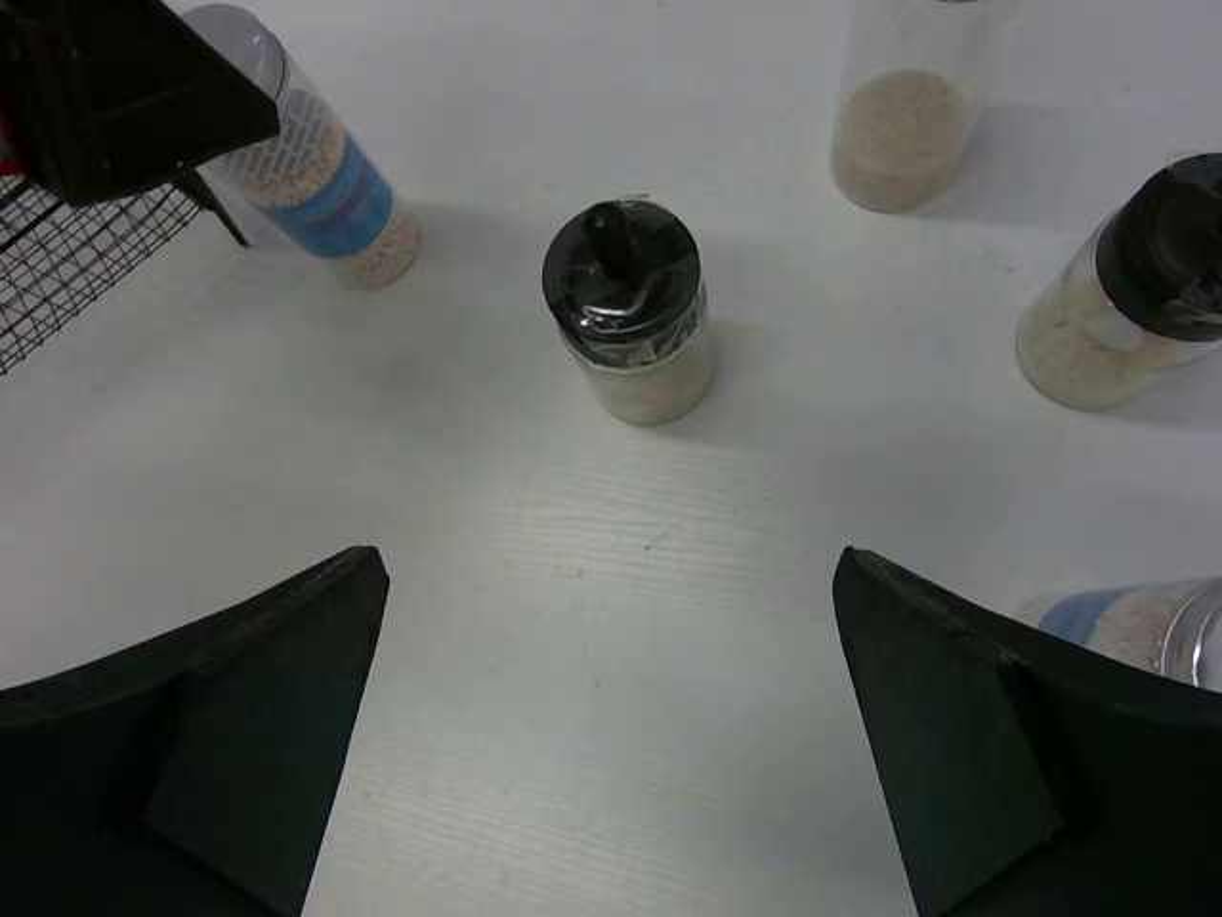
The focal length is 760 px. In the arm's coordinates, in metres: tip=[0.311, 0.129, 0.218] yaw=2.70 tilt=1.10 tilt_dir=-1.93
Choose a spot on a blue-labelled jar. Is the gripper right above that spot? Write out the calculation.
Blue-labelled jar: at (317, 174)
Where the gripper would land: (686, 606)
Error right in the picture ≈ -0.152 m
Error up in the picture ≈ 0.187 m
Picture right, in the arm's axes = (cos(yaw), sin(yaw)) = (cos(2.70), sin(2.70)) = (-0.904, 0.427)
Picture up, in the arm's axes = (-sin(yaw), cos(yaw)) = (-0.427, -0.904)
Move = error right * picture right + error up * picture up = -0.152 * (-0.904, 0.427) + 0.187 * (-0.427, -0.904) = (0.058, -0.234) m
Goal = tip + move = (0.311, 0.129) + (0.058, -0.234) = (0.369, -0.105) m
Distance to move = sqrt(0.058^2 + (-0.234)^2) = 0.241 m
Lined up (within 0.02 m)? 0.241 >= 0.02, so no
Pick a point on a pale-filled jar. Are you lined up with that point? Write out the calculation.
Pale-filled jar: at (907, 115)
Where the gripper would land: (686, 606)
Error right in the picture ≈ 0.107 m
Error up in the picture ≈ 0.207 m
Picture right, in the arm's axes = (cos(yaw), sin(yaw)) = (cos(2.70), sin(2.70)) = (-0.904, 0.427)
Picture up, in the arm's axes = (-sin(yaw), cos(yaw)) = (-0.427, -0.904)
Move = error right * picture right + error up * picture up = 0.107 * (-0.904, 0.427) + 0.207 * (-0.427, -0.904) = (-0.185, -0.141) m
Goal = tip + move = (0.311, 0.129) + (-0.185, -0.141) = (0.126, -0.012) m
Distance to move = sqrt((-0.185)^2 + (-0.141)^2) = 0.233 m
Lined up (within 0.02 m)? 0.233 >= 0.02, so no
